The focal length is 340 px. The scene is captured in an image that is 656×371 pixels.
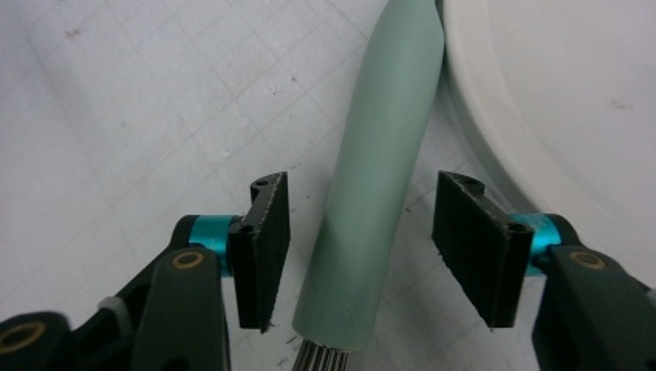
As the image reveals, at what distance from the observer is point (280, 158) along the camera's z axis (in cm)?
12.7

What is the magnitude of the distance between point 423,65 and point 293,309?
89mm

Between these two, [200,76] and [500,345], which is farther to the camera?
[200,76]

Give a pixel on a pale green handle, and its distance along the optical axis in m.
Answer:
(372, 209), 0.090 m

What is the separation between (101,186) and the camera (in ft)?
0.483

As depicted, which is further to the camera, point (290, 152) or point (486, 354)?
point (290, 152)

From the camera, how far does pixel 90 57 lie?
16.5 centimetres

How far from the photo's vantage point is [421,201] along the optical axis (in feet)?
0.361

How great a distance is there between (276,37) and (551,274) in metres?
0.125

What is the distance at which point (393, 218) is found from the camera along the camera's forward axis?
9.3cm

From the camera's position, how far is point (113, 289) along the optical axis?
5.33 inches

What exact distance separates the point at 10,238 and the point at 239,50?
13.9 cm

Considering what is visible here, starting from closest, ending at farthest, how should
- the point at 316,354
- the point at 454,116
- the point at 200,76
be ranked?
1. the point at 316,354
2. the point at 454,116
3. the point at 200,76

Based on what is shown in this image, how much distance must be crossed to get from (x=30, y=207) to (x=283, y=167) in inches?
5.07

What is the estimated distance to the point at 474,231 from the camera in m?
0.073

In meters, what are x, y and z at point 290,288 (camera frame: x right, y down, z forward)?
(-0.013, 0.036, 0.116)

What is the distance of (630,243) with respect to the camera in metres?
0.084

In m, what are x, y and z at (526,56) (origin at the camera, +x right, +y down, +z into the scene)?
(0.059, -0.038, 0.099)
